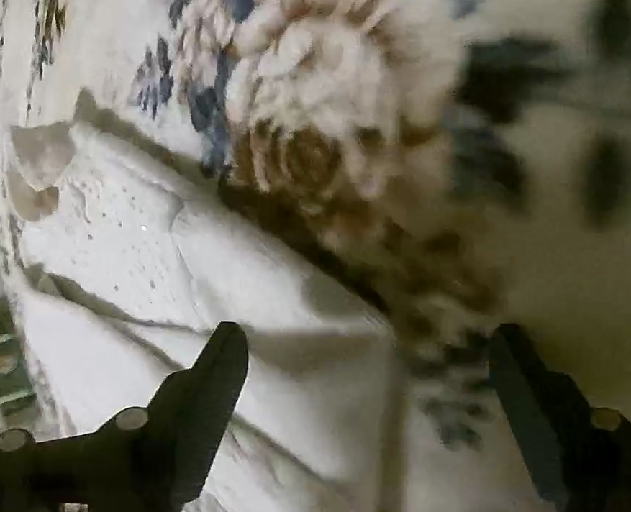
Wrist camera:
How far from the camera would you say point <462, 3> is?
91 millimeters
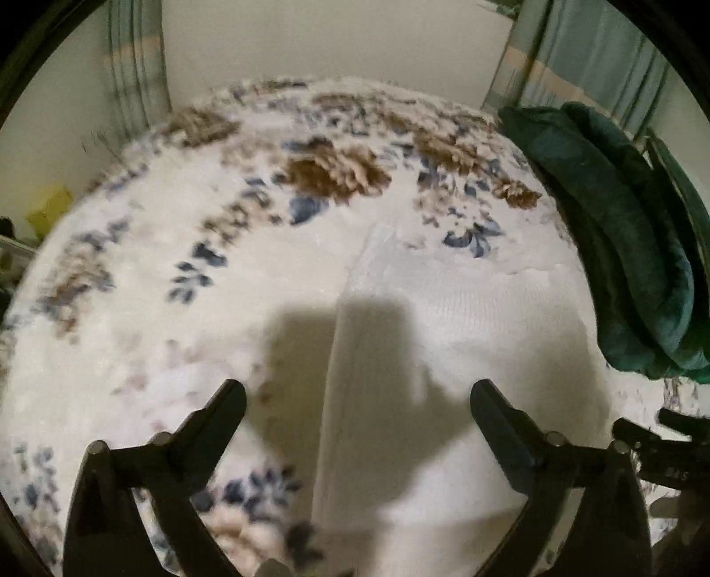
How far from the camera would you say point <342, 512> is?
155 millimeters
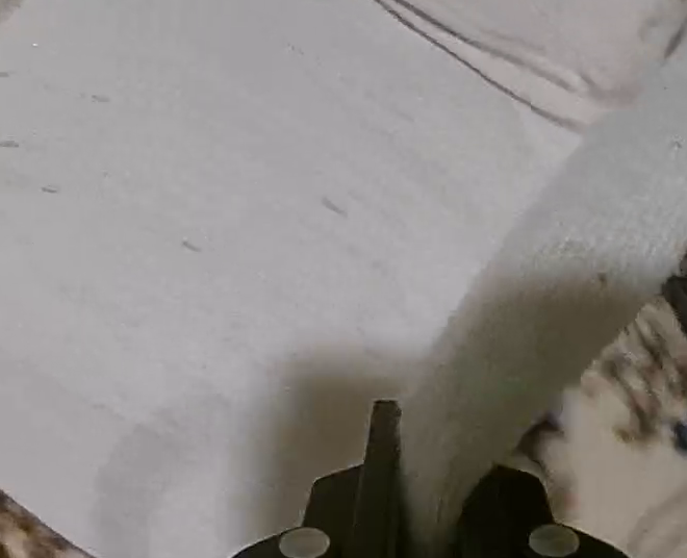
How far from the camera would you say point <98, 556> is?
220 millimeters
